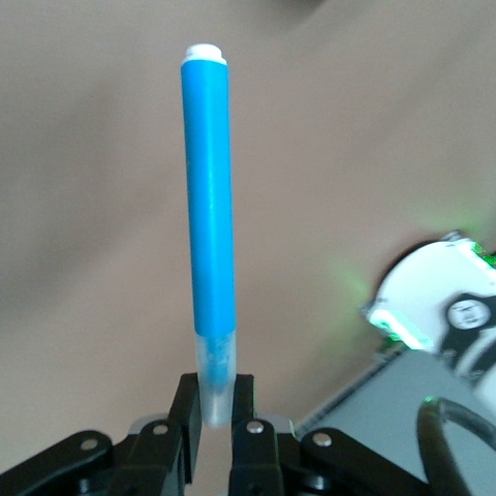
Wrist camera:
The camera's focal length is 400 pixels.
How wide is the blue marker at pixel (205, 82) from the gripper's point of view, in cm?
It's about 1.3 cm across.
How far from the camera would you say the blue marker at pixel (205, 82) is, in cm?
11.5 cm from the camera.
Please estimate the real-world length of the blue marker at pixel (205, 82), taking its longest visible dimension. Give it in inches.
It comes to about 5.1 in.
